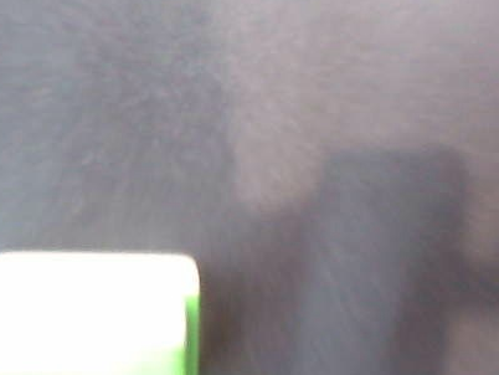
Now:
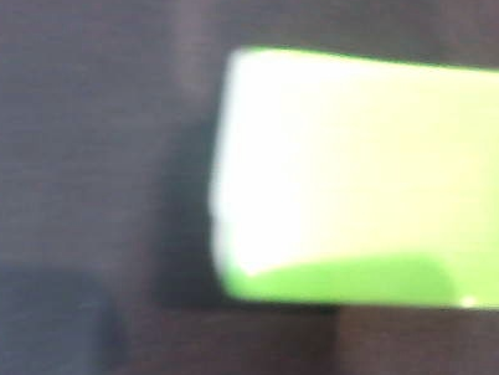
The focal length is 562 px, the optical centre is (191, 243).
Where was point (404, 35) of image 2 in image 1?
[139, 227]
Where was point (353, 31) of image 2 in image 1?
[90, 228]
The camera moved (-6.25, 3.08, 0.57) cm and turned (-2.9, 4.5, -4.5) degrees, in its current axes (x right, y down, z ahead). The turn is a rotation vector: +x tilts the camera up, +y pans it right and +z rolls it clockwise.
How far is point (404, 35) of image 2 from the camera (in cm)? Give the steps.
Match in image 1: (139, 227)
Lens distortion: small
Corrected for the turn = (139, 227) rotated by (2.9, -4.5, 4.5) degrees = (96, 192)
Disparity in x = 96 - 404 = -308 px
Pixels from centre = 96 - 191 = -95 px
Depth = (focal length · move right - pixels from centre · move ahead) / disparity = (562 · (-6.25) - (-95) · 0.57) / (-308) = (-3512.5 - (-54.15)) / (-308) = -3458.35 / (-308) = 11.2 cm
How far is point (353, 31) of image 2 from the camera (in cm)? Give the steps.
Match in image 1: (90, 228)
Lens distortion: small
Corrected for the turn = (90, 228) rotated by (2.9, -4.5, 4.5) degrees = (46, 189)
Disparity in x = 46 - 353 = -307 px
Pixels from centre = 46 - 191 = -145 px
Depth = (focal length · move right - pixels from centre · move ahead) / disparity = (562 · (-6.25) - (-145) · 0.57) / (-307) = (-3512.5 - (-82.65)) / (-307) = -3429.85 / (-307) = 11.2 cm
